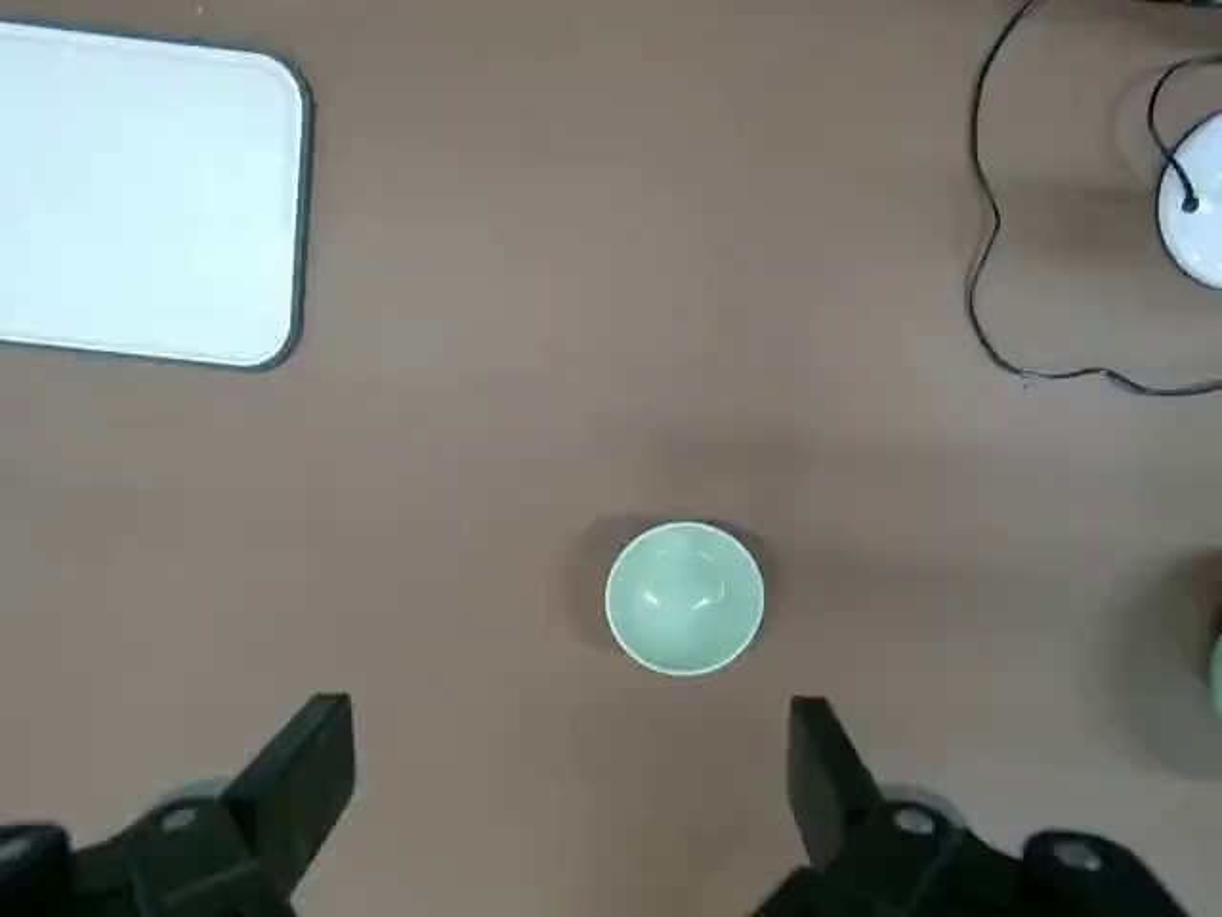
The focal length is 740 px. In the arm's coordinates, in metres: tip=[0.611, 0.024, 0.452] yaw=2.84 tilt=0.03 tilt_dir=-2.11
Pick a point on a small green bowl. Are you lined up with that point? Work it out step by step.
Small green bowl: pixel (684, 587)
Going straight down, the gripper lands at: (609, 478)
Gap right in the picture ≈ 0.060 m
Gap up in the picture ≈ -0.087 m
Picture right, in the arm's axes = (cos(yaw), sin(yaw)) = (cos(2.84), sin(2.84)) = (-0.955, 0.297)
Picture up, in the arm's axes = (-sin(yaw), cos(yaw)) = (-0.297, -0.955)
Move = gap right × picture right + gap up × picture up = 0.060 × (-0.955, 0.297) + (-0.087) × (-0.297, -0.955) = (-0.031, 0.101) m
Target = tip + move = (0.611, 0.024) + (-0.031, 0.101) = (0.580, 0.125) m
Length of the move = √((-0.031)² + 0.101²) = 0.106 m
Lined up (within 0.02 m)? 0.106 ≥ 0.02, so no
